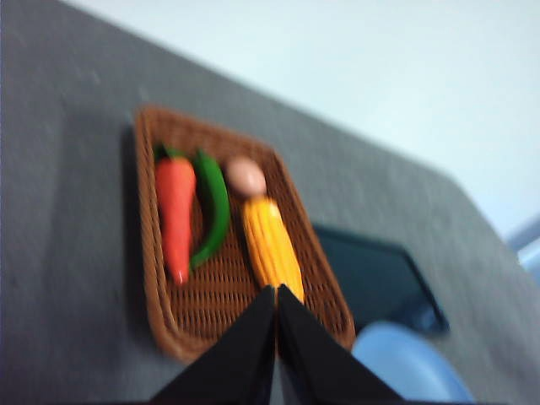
What is the brown wicker basket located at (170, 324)'s position relative to the fingertips, in the tool frame? In millimeters, please.
Answer:
left 73; down 98; forward 111
Is the long red-orange vegetable right of the gripper or left of it?
Answer:
left
Which way should I jog the tool to line it up with the green pepper, left or right?
Answer:
left
Please find the distance between the corn and the gripper's fingertips. In millimeters, please.
Answer:
275
